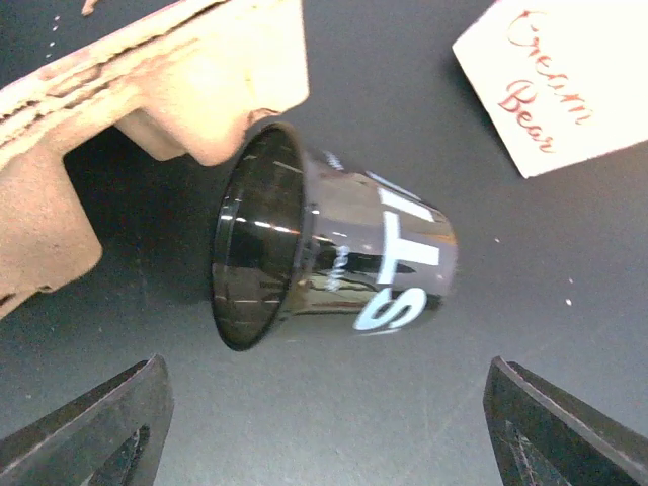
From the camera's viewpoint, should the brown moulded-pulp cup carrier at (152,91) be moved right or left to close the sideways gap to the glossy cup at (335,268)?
Right.
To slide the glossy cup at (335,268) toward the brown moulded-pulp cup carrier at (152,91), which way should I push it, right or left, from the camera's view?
Left.
